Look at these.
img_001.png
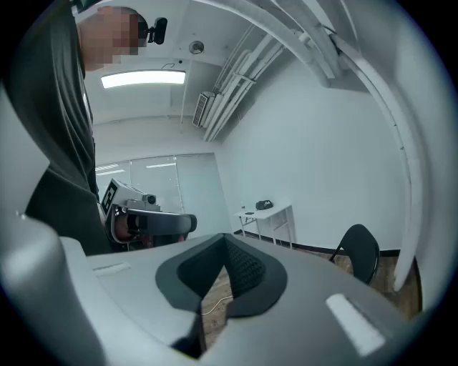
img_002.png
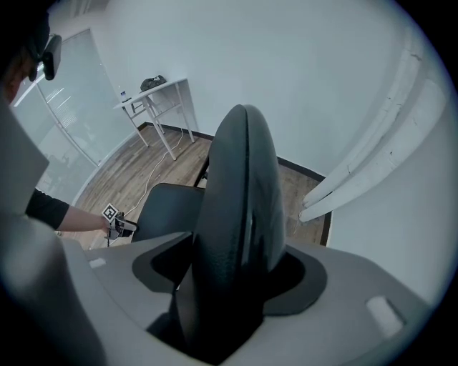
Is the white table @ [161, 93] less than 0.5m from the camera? no
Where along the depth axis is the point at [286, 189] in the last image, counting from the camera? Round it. Roughly 0.9m.
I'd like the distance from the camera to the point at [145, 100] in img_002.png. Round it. That's 0.6m.
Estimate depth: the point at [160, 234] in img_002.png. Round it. Around 0.4m.
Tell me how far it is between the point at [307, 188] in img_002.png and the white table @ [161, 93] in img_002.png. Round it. It's about 2.1m.
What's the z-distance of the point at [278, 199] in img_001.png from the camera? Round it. 1.8m from the camera.
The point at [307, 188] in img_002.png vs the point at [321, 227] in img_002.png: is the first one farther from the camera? yes
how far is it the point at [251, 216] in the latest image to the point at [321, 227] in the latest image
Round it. They're about 1.1m apart.
